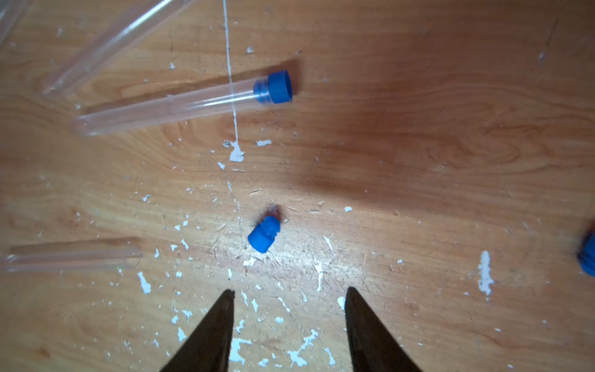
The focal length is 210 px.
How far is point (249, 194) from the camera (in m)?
0.148
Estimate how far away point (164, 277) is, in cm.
17.6
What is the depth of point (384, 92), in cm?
12.1
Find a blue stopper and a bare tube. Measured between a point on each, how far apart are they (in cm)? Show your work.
Blue stopper: pixel (261, 238), depth ~ 13.6 cm
Bare tube: pixel (137, 22), depth ~ 13.8 cm
Difference across the image ~ 15.6 cm
Depth difference = 13.8 - 13.6 = 0.2 cm
Straight-line distance = sqrt(difference across the image**2 + depth difference**2) = sqrt(15.6**2 + 0.2**2) = 15.6 cm
